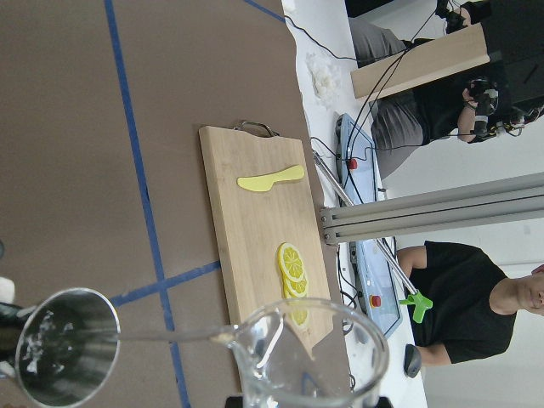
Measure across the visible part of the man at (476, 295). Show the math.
True size ~ 43.9 cm
Endpoints: (467, 246), (488, 356)
Size in pixels = sqrt((488 - 467)**2 + (356 - 246)**2) = 112 px
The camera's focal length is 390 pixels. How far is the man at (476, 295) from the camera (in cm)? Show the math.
Distance = focal length * true size / size in pixels = 390 * 43.9 / 112 = 152.9 cm
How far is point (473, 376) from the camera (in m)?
2.453
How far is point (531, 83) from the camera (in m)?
1.041
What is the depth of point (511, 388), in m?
2.343
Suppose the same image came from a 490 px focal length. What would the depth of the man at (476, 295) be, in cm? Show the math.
Distance = focal length * true size / size in pixels = 490 * 43.9 / 112 = 192.1 cm
